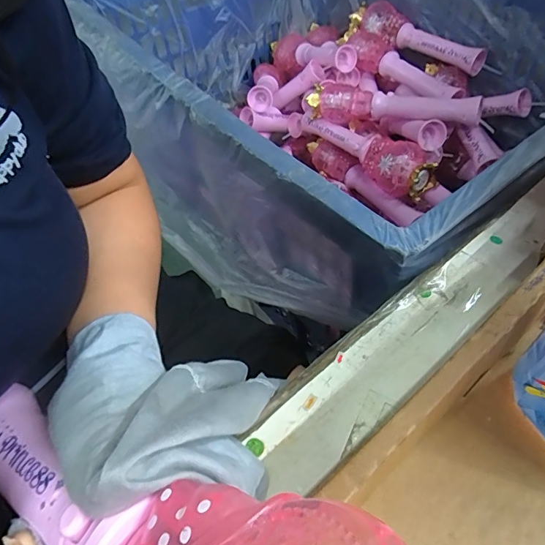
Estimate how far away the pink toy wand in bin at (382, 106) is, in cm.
74.8
